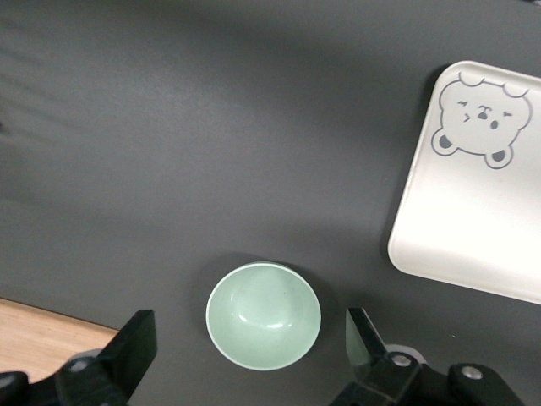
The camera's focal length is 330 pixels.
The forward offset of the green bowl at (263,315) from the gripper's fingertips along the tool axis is 10.0 inches.
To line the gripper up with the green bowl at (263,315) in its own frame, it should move 0.1 inches to the left and 4.0 inches down.
